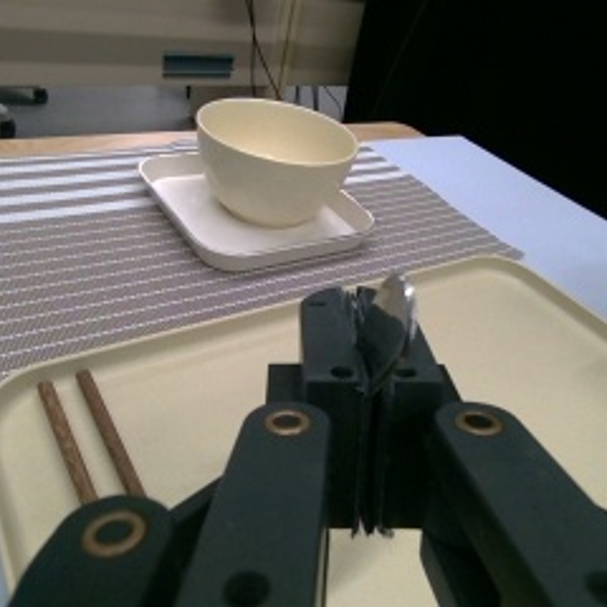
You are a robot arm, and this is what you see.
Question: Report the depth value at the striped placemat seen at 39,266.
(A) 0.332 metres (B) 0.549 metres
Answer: A

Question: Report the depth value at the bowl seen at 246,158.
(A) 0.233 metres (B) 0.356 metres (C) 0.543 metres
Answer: B

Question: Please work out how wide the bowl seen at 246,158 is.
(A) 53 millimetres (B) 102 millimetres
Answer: B

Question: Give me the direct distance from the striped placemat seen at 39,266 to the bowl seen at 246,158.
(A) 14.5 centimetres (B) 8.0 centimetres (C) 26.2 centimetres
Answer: A

